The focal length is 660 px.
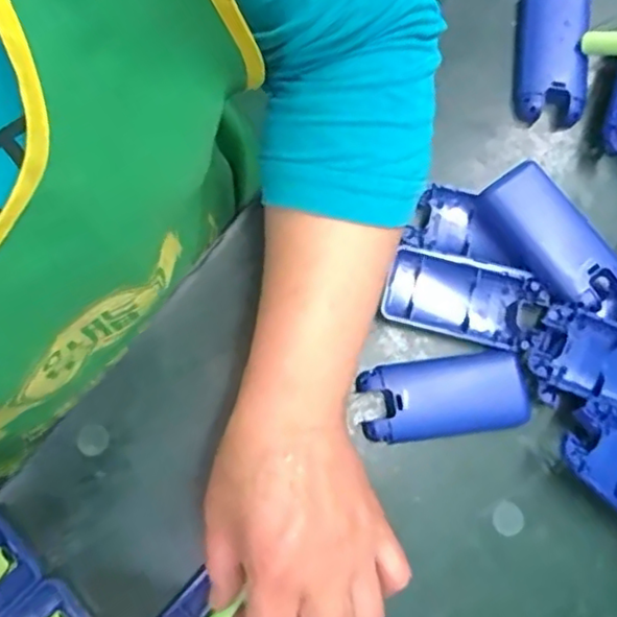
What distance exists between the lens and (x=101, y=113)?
230mm

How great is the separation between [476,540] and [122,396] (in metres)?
0.216

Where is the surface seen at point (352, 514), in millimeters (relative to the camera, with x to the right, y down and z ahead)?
(20, 97, 327)

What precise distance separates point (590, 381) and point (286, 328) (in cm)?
18.5

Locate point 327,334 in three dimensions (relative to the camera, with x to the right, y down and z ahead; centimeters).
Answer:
(0.9, 1.2, 33.1)

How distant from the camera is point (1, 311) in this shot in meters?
0.251

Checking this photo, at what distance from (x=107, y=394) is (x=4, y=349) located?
12.3cm

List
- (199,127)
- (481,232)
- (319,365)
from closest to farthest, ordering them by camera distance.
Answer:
1. (199,127)
2. (319,365)
3. (481,232)

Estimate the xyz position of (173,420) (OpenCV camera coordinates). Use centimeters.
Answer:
(-7.8, 6.4, 38.5)

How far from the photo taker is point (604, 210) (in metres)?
0.435

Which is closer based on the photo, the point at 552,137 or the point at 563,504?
the point at 563,504

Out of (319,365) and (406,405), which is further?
(406,405)

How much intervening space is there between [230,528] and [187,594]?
61 millimetres

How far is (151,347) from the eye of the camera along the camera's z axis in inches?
15.57

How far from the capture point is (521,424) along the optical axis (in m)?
0.394

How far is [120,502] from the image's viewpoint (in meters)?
0.376

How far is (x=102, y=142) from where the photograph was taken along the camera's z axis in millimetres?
238

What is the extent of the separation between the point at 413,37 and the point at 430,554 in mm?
279

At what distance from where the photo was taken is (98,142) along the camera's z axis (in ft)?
0.777

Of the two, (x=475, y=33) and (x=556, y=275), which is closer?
(x=556, y=275)

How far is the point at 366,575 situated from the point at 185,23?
0.256 meters

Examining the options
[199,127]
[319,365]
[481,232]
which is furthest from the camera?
[481,232]

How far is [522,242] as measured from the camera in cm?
40.3
